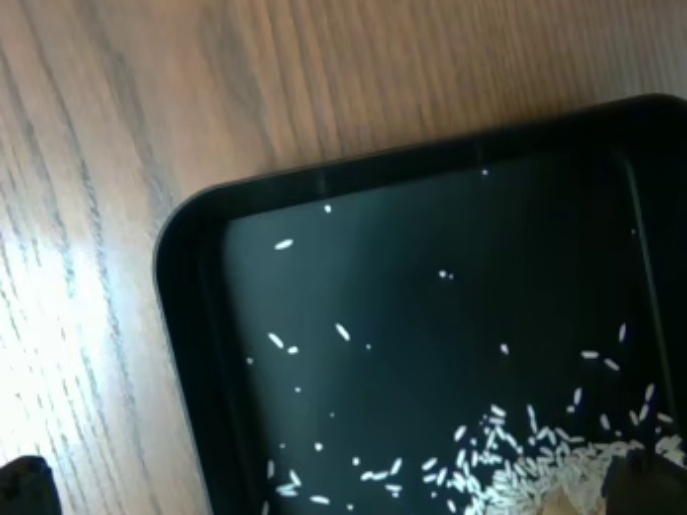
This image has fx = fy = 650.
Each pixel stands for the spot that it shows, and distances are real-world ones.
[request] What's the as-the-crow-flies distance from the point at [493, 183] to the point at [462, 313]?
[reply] About 51 mm, straight-line.
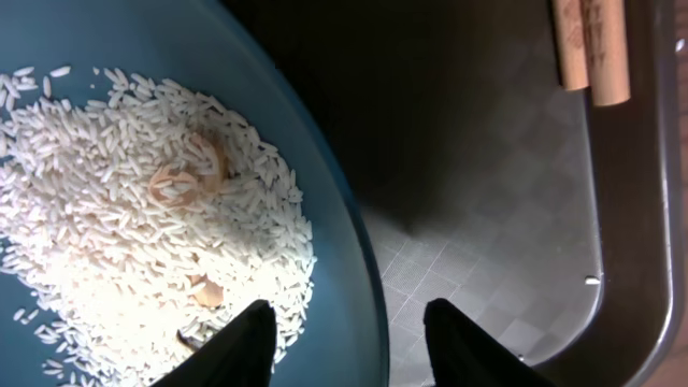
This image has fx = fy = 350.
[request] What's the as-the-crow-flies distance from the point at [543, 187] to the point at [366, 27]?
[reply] About 73 mm, straight-line.
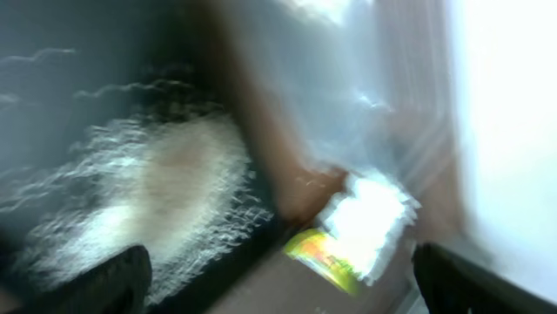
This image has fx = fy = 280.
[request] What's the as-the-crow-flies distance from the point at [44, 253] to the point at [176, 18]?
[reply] About 193 mm, straight-line.
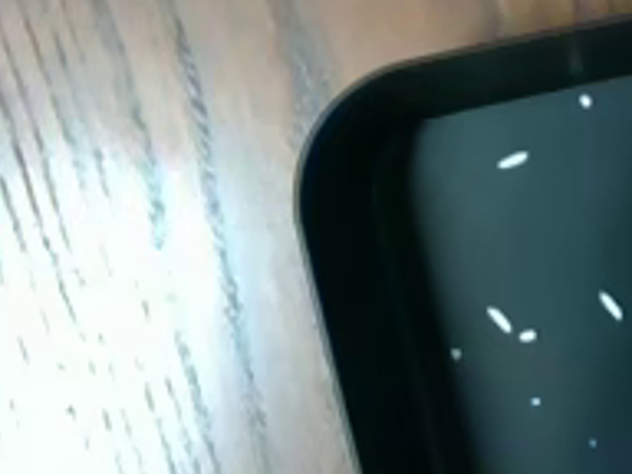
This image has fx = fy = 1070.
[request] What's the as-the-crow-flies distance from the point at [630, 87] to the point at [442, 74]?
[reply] About 50 mm, straight-line.
